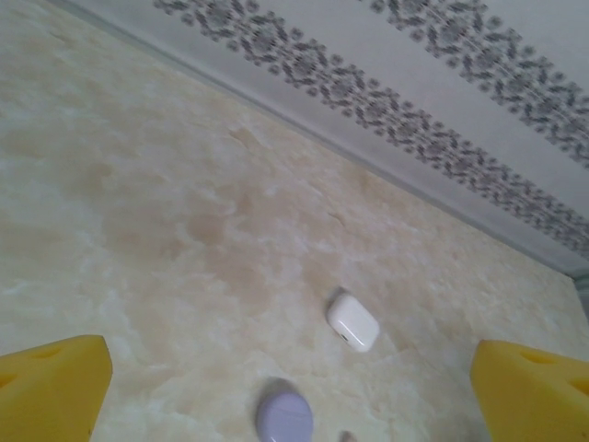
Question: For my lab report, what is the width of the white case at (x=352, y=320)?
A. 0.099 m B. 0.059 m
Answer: B.

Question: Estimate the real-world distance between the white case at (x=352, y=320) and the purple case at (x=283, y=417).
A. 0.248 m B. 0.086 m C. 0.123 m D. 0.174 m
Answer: C.

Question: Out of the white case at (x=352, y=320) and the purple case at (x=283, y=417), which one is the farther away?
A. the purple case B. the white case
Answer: B.

